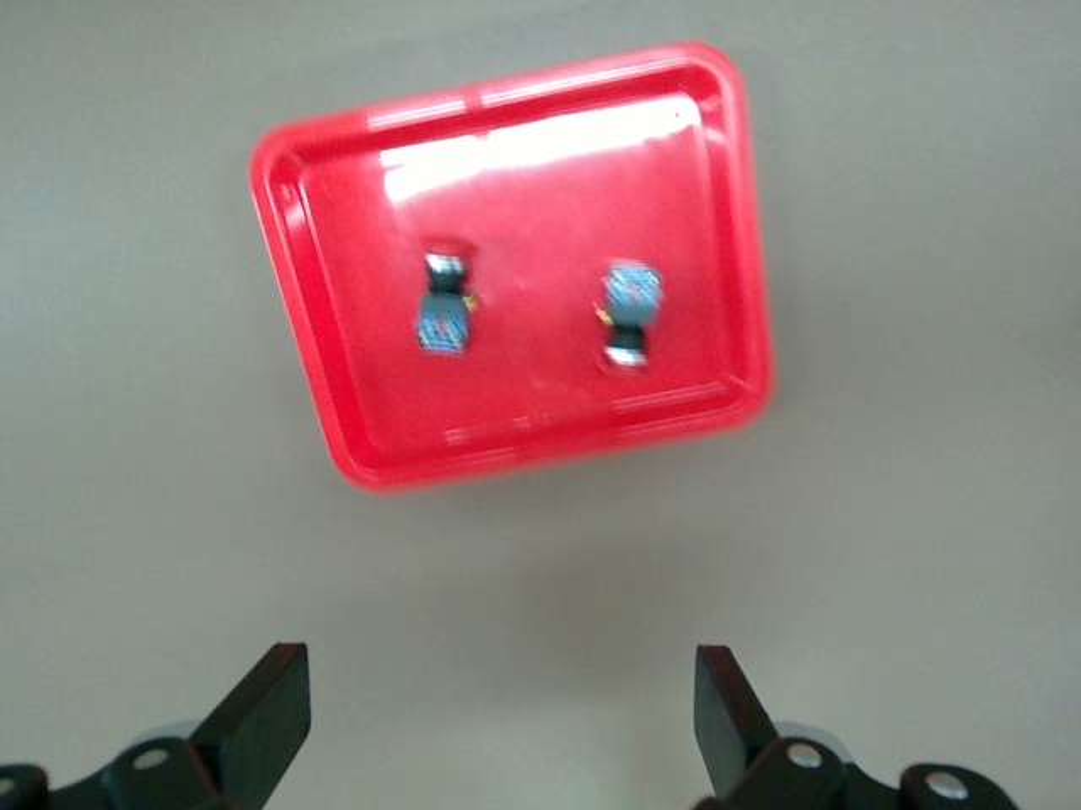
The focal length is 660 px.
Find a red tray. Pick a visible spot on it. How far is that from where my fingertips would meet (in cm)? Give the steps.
Where the fingertips would meet: pixel (504, 659), depth ≈ 16.4 cm
Red tray: pixel (571, 169), depth ≈ 45.9 cm
Ahead = object depth - fingertip depth = 45.9 - 16.4 = 29.5 cm
Right of the fingertips ≈ 2.9 cm
Down from the fingertips ≈ -23.3 cm
Total distance = √(ahead² + right² + down²) = √(29.5² + 2.9² + (-23.3)²) = 37.7 cm
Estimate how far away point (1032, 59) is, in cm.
44.4
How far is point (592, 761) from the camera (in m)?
0.606
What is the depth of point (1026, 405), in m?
0.515
